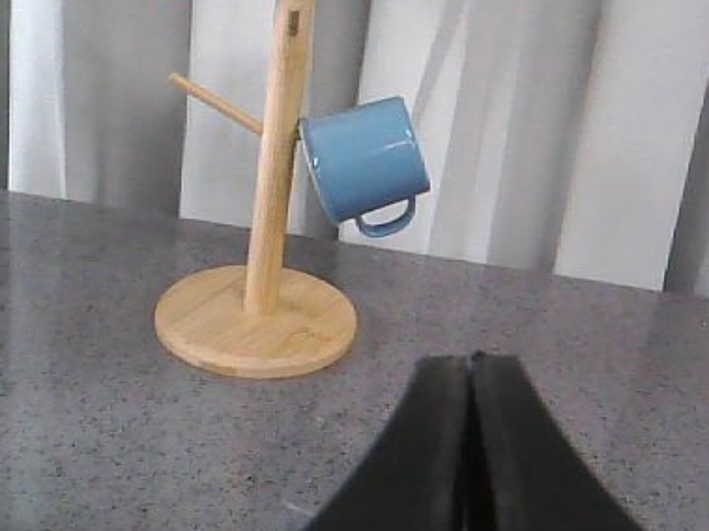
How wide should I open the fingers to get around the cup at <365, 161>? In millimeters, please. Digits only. 67
